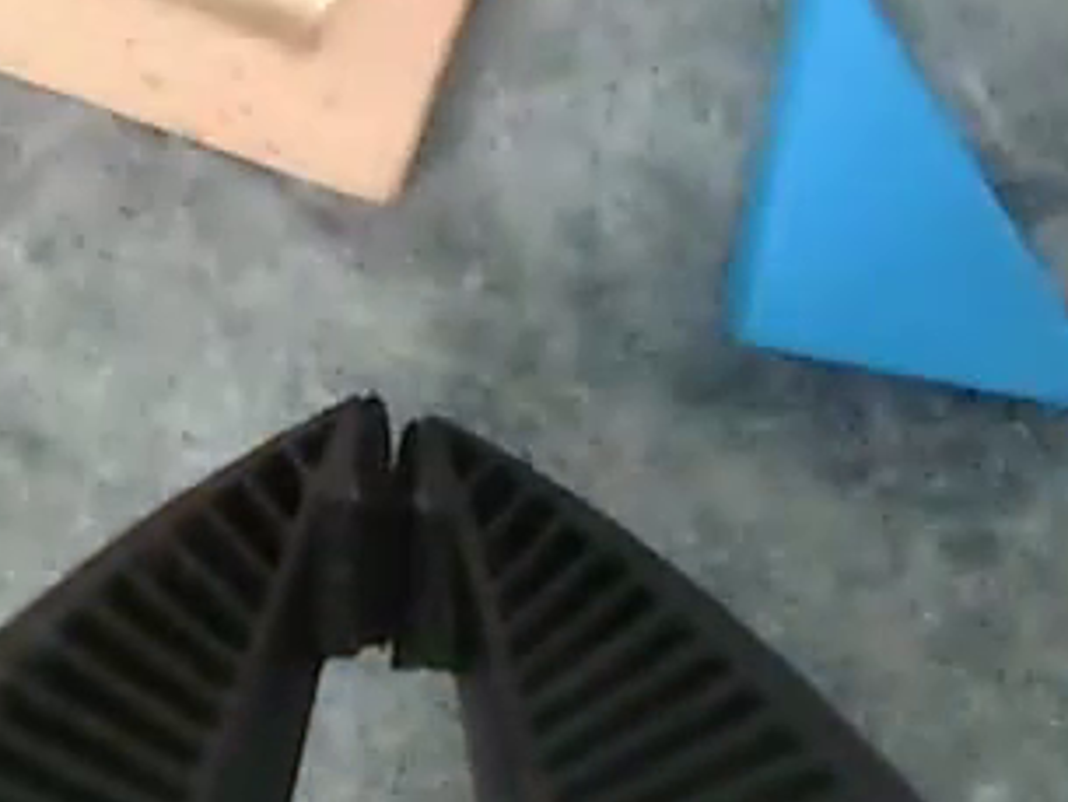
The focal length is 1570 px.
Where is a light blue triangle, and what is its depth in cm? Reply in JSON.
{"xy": [877, 229], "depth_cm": 13.1}
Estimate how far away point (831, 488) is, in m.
0.14
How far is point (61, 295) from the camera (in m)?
0.13
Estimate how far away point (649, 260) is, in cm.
13.7
